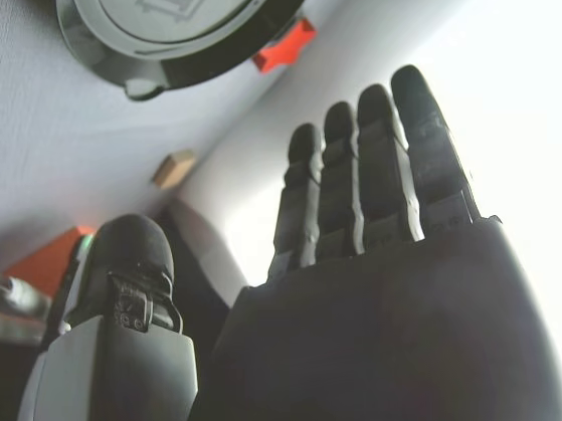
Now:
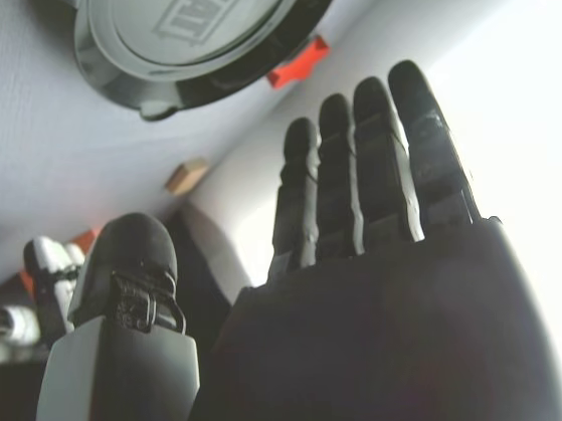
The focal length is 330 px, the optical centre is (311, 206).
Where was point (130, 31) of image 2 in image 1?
[113, 1]
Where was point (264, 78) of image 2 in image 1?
[252, 61]
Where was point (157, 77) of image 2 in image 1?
[142, 55]
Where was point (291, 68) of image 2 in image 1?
[277, 51]
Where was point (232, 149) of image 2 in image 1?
[221, 140]
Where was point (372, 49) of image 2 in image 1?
[359, 33]
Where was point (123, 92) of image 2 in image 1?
[107, 67]
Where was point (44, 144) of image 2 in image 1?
[26, 126]
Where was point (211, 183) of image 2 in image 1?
[200, 177]
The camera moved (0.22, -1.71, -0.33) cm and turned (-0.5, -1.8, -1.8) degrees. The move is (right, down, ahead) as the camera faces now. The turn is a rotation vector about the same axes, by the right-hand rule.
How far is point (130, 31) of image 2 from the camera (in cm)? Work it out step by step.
Same point in image 1: (113, 1)
Lens distortion: small
With the camera's turn undone = (113, 1) rotated by (0.5, 1.8, 1.8) degrees = (132, -5)
Disparity in y = -5 - 31 = -36 px
Pixels from centre = -5 - 206 = -211 px
Depth = (focal length * move down - pixels from centre * move ahead) / disparity = (330 * (-1.71) - (-211) * (-0.33)) / (-36) = (-564.3 - 69.63) / (-36) = -633.93 / (-36) = 17.6 cm
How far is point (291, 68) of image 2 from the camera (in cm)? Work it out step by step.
Same point in image 1: (277, 51)
Lens distortion: small
With the camera's turn undone = (277, 51) rotated by (0.5, 1.8, 1.8) degrees = (292, 47)
Disparity in y = 47 - 68 = -21 px
Pixels from centre = 47 - 206 = -159 px
Depth = (focal length * move down - pixels from centre * move ahead) / disparity = (330 * (-1.71) - (-159) * (-0.33)) / (-21) = (-564.3 - 52.47) / (-21) = -616.77 / (-21) = 29.4 cm
